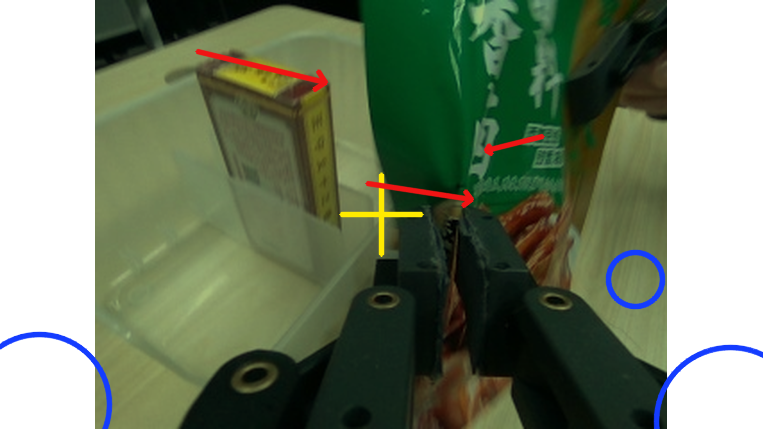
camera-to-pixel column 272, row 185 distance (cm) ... 20.9
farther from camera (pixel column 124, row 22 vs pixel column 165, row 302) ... pixel column 124, row 22
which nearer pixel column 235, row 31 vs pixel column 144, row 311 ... pixel column 144, row 311
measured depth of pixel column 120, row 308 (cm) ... 23.6
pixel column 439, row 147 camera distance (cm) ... 11.7
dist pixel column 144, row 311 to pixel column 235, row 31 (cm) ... 43.9
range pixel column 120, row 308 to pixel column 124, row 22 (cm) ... 190.3
